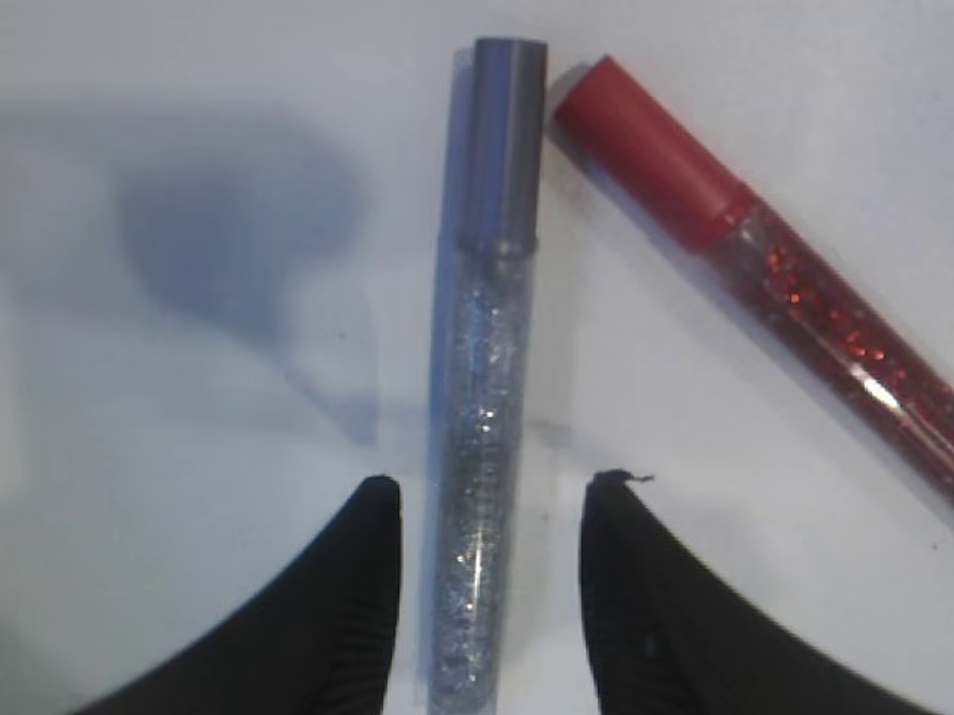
<question>What's the sideways correction so the jaws line up with the silver glue pen seen at (485, 402)?</question>
<answer>Left: 0.1 cm.</answer>
<question>Still short of the silver glue pen seen at (485, 402) after the jaws advance 3 cm straight ahead? Reply YES or NO.</question>
<answer>NO.</answer>
<question>In the hand cam, gripper up or down to aim squarely at the silver glue pen seen at (485, 402)?</question>
<answer>Up.</answer>
